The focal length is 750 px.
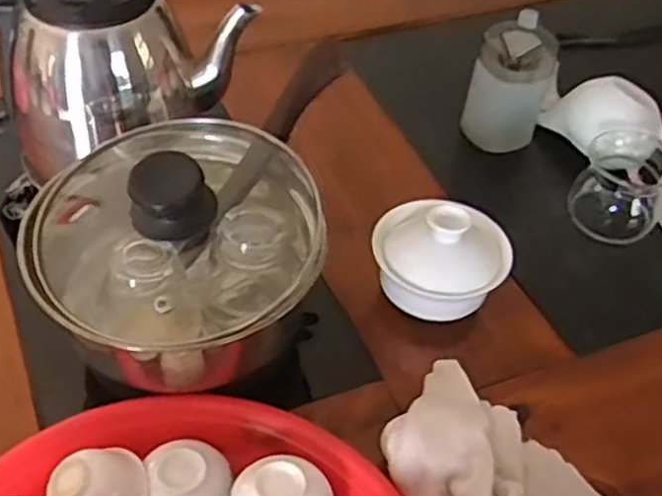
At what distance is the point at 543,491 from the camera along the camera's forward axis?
392 millimetres

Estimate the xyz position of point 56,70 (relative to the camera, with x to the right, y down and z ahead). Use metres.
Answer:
(-0.174, -0.110, 0.485)

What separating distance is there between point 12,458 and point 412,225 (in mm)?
275

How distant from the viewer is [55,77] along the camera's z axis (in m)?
0.49

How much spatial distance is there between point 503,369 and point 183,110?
0.28 metres

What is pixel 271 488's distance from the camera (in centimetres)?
35.0

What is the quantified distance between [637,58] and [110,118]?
0.57 meters

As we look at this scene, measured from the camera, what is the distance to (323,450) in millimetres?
388

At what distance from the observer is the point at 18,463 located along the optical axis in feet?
1.21

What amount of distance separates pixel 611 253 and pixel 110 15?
38.0cm

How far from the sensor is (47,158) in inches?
20.11

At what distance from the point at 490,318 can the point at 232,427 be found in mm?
190

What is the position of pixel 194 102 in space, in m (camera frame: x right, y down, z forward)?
(-0.093, -0.096, 0.519)

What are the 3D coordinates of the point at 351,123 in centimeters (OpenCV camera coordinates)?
(1.6, -9.9, 63.9)

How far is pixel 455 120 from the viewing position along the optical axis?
648mm

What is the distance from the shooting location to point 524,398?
1.485ft

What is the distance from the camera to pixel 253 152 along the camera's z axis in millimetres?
444
